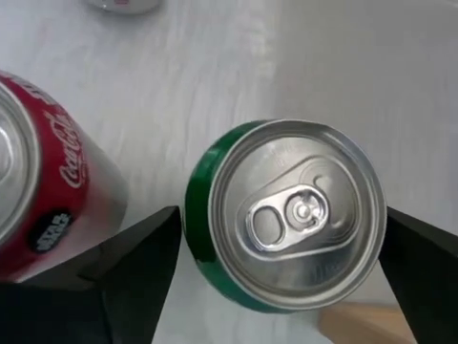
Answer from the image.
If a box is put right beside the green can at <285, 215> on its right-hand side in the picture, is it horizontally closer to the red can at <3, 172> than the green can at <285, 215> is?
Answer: No
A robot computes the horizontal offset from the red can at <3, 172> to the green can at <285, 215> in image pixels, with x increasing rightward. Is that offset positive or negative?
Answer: Positive
